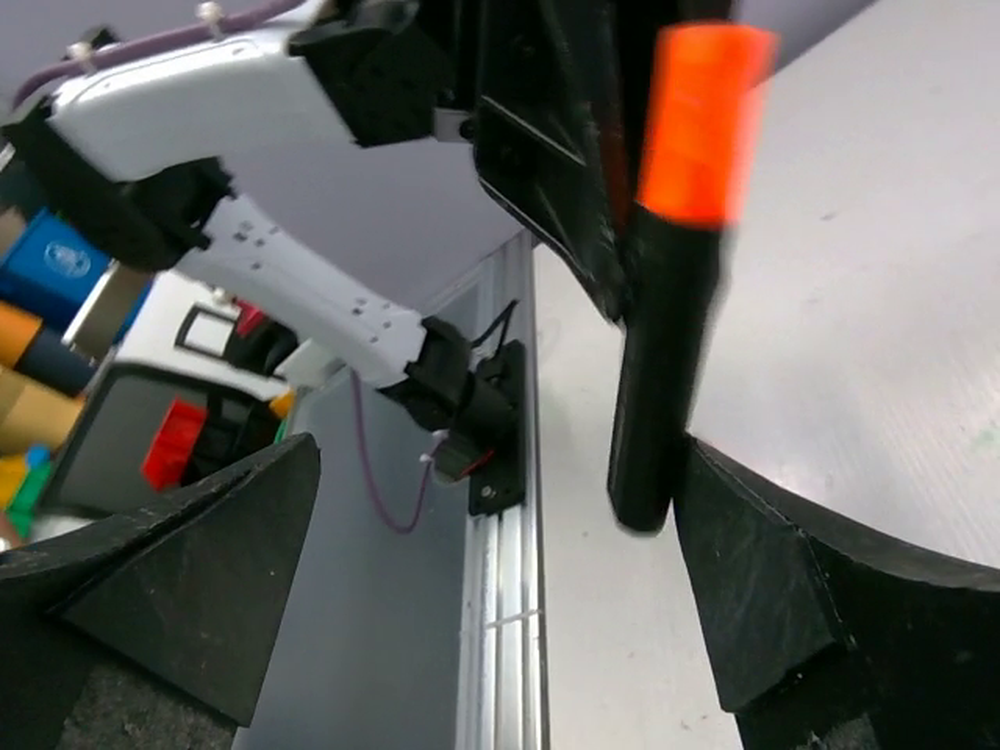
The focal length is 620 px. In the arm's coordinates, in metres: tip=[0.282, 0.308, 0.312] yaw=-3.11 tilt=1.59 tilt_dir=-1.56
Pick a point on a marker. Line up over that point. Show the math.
Marker: at (657, 360)
Spot straight below the gripper: (891, 695)
Offset right in the picture ≈ 0.047 m (measured in the arm's xy plane; from this camera angle, the point appears left of the landing spot)
Offset up in the picture ≈ 0.000 m
Picture right, in the arm's axes = (cos(yaw), sin(yaw)) = (cos(-3.11), sin(-3.11)) = (-1.000, -0.032)
Picture up, in the arm's axes = (-sin(yaw), cos(yaw)) = (0.032, -1.000)
Move = offset right × picture right + offset up × picture up = 0.047 × (-1.000, -0.032) + 0.000 × (0.032, -1.000) = (-0.047, -0.002) m
Target = tip + move = (0.282, 0.308) + (-0.047, -0.002) = (0.235, 0.306) m
Distance to move = √((-0.047)² + (-0.002)²) = 0.047 m
Lined up before the move (within 0.02 m)? 0.047 ≥ 0.02, so no
